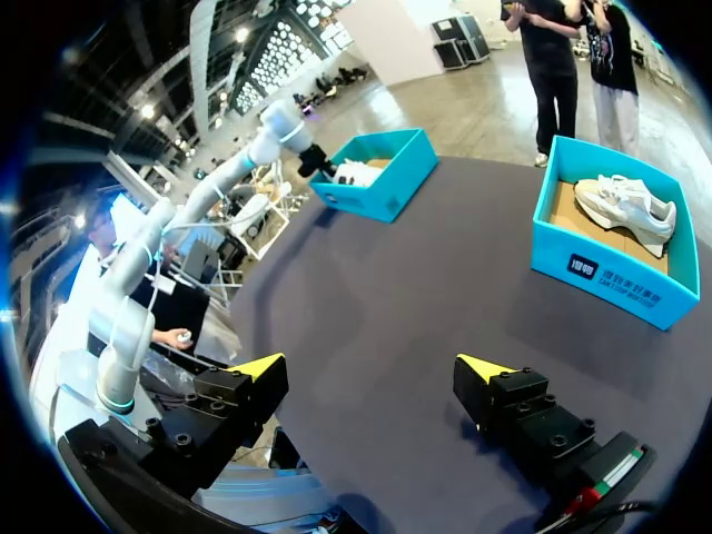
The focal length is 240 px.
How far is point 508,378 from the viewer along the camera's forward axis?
7.1cm

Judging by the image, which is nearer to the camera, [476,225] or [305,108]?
[476,225]

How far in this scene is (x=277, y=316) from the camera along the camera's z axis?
2.403 feet

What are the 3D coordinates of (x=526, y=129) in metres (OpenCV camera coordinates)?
(1.581, -1.468, 1.658)

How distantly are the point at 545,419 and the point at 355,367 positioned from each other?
48.3 cm

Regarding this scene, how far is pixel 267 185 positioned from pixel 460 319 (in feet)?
9.028

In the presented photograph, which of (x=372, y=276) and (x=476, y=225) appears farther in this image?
(x=372, y=276)

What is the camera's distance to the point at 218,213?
274.2 cm

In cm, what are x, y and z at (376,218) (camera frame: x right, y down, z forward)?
(1.5, -17.0, 71.0)

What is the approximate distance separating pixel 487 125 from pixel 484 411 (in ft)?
9.298

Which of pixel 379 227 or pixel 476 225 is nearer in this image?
pixel 476 225

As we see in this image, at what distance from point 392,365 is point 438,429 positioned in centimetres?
16.7

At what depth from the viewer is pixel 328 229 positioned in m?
0.834

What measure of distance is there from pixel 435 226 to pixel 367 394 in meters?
0.437

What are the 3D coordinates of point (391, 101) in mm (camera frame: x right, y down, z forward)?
(386, -3426, 3749)

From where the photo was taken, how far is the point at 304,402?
506 millimetres

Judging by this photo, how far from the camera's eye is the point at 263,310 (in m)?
0.797

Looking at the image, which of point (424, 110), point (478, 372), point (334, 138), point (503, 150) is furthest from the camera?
point (334, 138)

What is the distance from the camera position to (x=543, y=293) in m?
0.361

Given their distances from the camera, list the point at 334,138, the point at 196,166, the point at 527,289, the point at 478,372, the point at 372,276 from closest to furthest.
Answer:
the point at 478,372
the point at 527,289
the point at 372,276
the point at 334,138
the point at 196,166

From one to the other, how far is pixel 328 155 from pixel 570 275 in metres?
3.954

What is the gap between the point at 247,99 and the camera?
16.222 ft

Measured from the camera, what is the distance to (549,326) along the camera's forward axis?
1.072 ft
